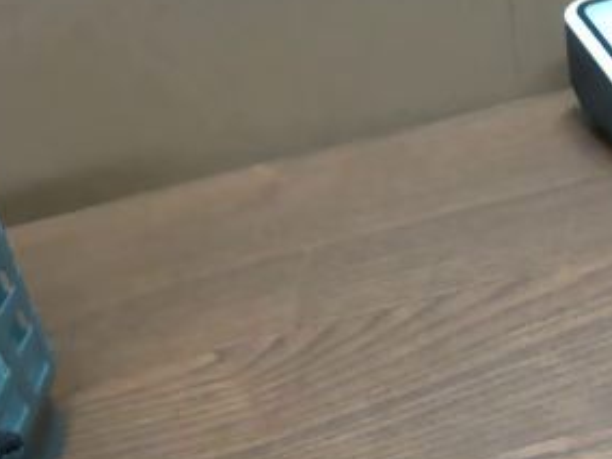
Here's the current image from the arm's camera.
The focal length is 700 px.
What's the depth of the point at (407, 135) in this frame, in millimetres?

Estimated at 600 millimetres.

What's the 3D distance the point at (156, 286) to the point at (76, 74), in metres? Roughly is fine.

I'd say 0.23 metres.

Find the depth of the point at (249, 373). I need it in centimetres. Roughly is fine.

That's 39 centimetres.

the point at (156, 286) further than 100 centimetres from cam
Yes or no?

No

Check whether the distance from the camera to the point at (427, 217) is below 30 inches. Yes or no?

Yes

